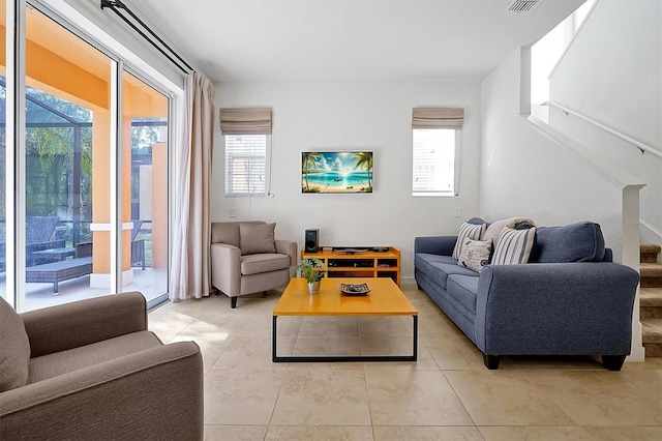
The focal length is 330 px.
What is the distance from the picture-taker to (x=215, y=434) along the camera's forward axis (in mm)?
1518

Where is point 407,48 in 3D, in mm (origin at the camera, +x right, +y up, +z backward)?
(810, 1835, -3535)

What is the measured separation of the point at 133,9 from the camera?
2.81 metres

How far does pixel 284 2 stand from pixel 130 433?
3.01 m

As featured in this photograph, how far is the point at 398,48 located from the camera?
353 centimetres

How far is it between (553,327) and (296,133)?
3580 mm

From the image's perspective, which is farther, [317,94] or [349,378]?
[317,94]

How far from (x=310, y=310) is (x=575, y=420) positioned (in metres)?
1.52

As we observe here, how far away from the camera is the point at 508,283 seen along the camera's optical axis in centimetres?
206

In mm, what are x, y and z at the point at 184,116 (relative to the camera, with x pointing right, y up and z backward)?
(-1643, 1167, -3725)

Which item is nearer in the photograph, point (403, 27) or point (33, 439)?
point (33, 439)

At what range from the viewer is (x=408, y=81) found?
4.46 metres

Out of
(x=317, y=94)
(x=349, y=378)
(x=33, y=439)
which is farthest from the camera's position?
(x=317, y=94)

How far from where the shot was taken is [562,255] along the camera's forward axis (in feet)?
7.50

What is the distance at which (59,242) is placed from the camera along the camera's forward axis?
7.82 feet

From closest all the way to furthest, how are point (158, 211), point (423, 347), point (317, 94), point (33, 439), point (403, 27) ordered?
1. point (33, 439)
2. point (423, 347)
3. point (403, 27)
4. point (158, 211)
5. point (317, 94)

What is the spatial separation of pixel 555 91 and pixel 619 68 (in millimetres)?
996

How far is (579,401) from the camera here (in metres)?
1.80

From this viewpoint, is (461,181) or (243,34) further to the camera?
(461,181)

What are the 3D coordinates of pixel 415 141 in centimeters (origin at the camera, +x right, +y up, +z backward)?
(115, 108, -454)

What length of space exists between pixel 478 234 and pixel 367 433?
8.50 ft

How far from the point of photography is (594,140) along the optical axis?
362 cm

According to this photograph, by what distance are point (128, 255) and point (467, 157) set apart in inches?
167
